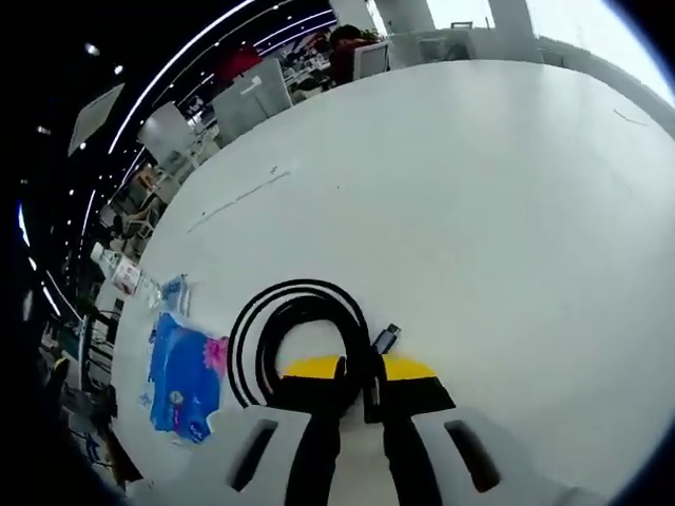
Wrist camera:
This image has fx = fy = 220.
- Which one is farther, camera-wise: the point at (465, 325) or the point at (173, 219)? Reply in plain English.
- That would be the point at (173, 219).
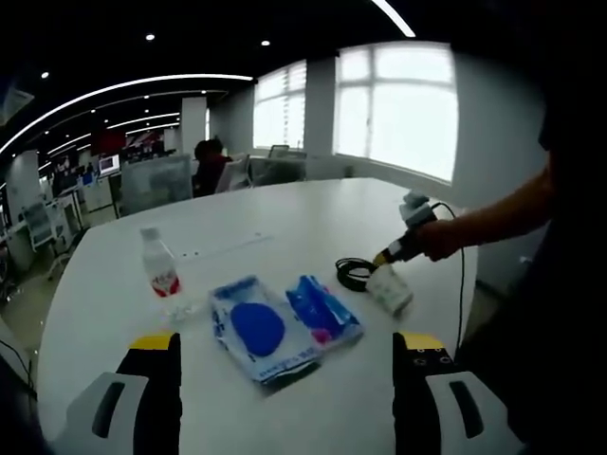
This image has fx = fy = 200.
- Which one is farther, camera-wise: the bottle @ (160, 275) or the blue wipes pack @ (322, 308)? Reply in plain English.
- That would be the blue wipes pack.
